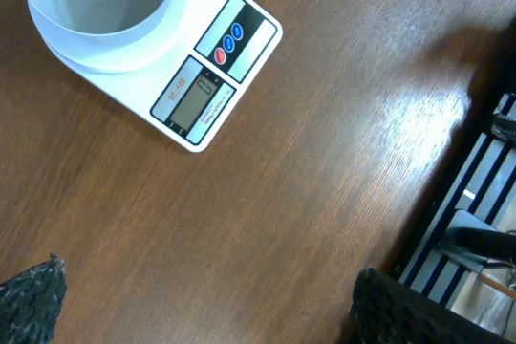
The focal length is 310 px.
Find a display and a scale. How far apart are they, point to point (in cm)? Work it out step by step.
Display: pixel (204, 87), depth ≈ 29.4 cm
Scale: pixel (177, 65), depth ≈ 28.9 cm
Gap across the image ≈ 3.2 cm
Depth gap = 29.4 - 28.9 = 0.5 cm
Straight-line distance = sqrt(gap across the image^2 + depth gap^2) = sqrt(3.2^2 + 0.5^2) = 3.2 cm
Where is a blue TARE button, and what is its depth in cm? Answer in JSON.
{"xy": [236, 28], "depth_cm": 29.5}
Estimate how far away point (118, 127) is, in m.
0.31
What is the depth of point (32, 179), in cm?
30.3
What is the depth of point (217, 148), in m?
0.31
